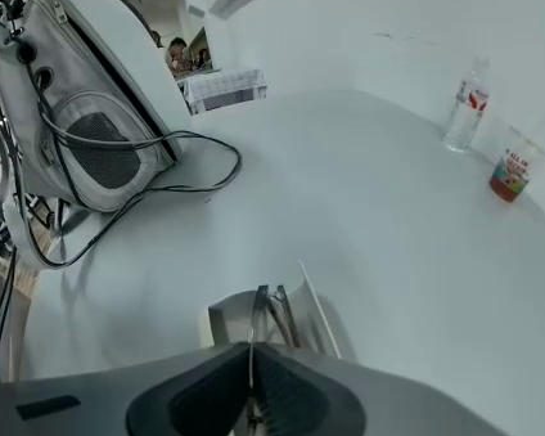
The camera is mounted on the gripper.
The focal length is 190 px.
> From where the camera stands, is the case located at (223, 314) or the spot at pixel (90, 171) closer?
The case located at (223, 314)
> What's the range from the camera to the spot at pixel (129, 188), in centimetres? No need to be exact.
26 cm
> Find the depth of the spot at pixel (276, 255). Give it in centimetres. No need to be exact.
20 cm
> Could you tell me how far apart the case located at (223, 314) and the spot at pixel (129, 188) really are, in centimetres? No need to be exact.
25 cm
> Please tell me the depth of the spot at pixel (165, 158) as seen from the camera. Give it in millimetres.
305 mm
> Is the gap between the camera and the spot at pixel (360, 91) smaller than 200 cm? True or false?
True
